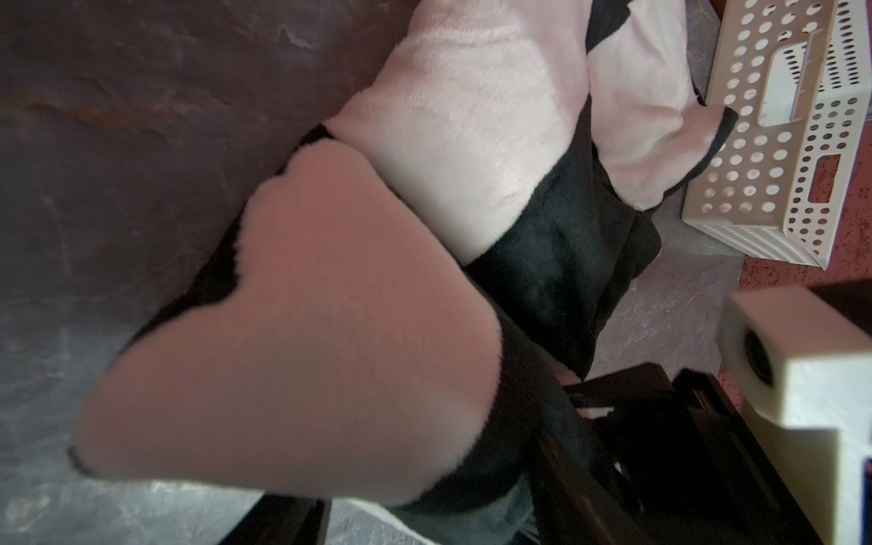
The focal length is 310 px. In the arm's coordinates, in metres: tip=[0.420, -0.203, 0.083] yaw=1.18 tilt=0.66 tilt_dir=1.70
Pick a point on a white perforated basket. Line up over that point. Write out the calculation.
White perforated basket: at (791, 74)
Where the gripper would land: (355, 358)
Offset right in the picture ≈ 0.396 m
Offset up in the picture ≈ 0.184 m
Picture right, in the arm's axes = (cos(yaw), sin(yaw)) = (cos(1.18), sin(1.18)) = (0.381, 0.925)
Picture up, in the arm's axes = (-sin(yaw), cos(yaw)) = (-0.925, 0.381)
Move = offset right × picture right + offset up × picture up = 0.396 × (0.381, 0.925) + 0.184 × (-0.925, 0.381) = (-0.019, 0.436) m
New position = tip + move = (0.420, -0.203) + (-0.019, 0.436) = (0.401, 0.233) m
Length of the move = √((-0.019)² + 0.436²) = 0.436 m
Already lined up (within 0.02 m)? 0.436 ≥ 0.02, so no
